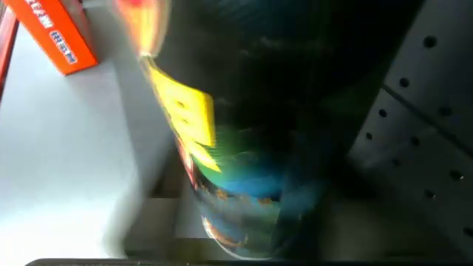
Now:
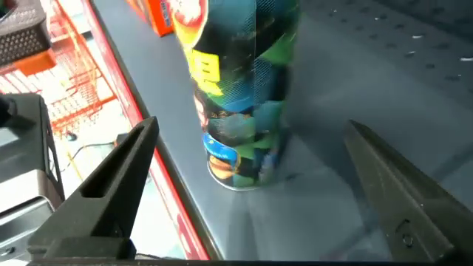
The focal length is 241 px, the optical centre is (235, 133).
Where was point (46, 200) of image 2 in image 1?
out of view
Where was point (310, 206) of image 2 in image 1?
out of view
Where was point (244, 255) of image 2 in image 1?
out of view
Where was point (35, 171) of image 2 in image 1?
out of view
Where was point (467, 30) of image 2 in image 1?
out of view
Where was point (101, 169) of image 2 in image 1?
on the gripper
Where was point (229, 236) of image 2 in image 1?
out of view
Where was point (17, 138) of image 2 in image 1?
out of view
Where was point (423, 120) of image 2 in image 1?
out of view
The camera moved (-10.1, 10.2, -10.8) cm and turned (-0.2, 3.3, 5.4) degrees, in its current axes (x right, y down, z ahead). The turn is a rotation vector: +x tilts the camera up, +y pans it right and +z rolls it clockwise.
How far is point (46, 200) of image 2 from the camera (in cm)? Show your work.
Same point in image 1: out of view, so can't triangulate
Depth by eye ≈ 34.2 cm
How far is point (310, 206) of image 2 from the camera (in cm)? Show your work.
Same point in image 1: out of view, so can't triangulate
Depth by eye ≈ 21.3 cm
